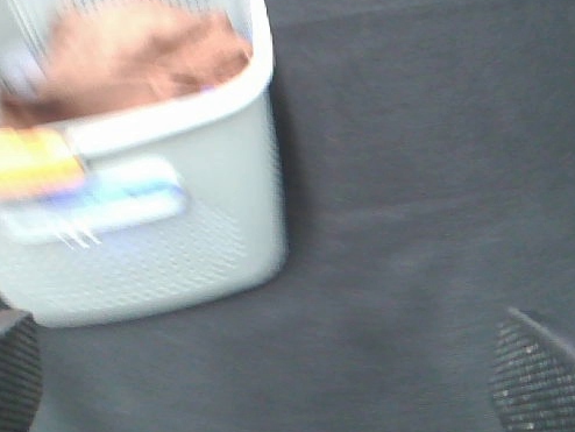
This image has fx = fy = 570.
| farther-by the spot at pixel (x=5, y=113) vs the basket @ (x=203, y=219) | 81 mm. |
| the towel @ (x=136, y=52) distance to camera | 509 mm. |
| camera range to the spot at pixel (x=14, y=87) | 518 mm. |
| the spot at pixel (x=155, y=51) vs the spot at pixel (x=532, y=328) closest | The spot at pixel (x=532, y=328). |
